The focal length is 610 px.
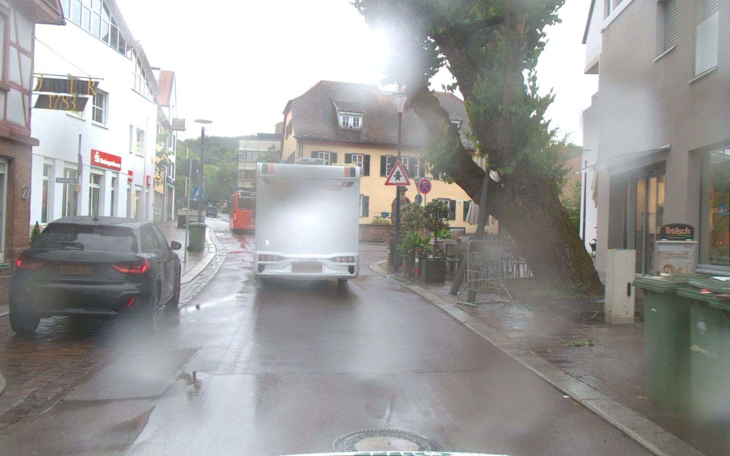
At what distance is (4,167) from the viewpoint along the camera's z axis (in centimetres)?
1282

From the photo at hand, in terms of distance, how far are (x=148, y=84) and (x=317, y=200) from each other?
33.8 m

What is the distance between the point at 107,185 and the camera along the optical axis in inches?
1156

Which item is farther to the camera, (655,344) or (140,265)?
(140,265)

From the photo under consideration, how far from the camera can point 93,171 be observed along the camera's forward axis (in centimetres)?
2816

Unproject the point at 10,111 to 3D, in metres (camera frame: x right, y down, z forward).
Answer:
(-7.48, -2.24, 12.75)

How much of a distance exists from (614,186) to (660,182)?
6.82ft

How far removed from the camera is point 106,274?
754 cm

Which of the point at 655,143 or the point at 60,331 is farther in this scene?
the point at 655,143

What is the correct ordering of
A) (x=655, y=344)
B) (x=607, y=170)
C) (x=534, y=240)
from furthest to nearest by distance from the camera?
(x=607, y=170) > (x=534, y=240) > (x=655, y=344)

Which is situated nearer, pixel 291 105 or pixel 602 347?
pixel 602 347

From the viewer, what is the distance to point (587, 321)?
31.2ft

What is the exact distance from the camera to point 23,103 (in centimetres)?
1324

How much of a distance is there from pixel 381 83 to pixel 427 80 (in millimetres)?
1048

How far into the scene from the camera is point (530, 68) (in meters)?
9.99

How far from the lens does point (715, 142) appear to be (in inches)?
470

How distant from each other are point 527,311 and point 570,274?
143 cm

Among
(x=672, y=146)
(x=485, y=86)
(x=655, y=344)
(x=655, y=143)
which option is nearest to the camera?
(x=655, y=344)

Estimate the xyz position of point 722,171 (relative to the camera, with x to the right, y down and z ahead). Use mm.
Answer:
(10623, -1519, 18532)

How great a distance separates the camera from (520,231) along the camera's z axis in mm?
11765

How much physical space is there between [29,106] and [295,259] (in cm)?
683

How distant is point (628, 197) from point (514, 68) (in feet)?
32.6

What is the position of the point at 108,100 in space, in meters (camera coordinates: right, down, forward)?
(-12.53, -5.62, 29.26)
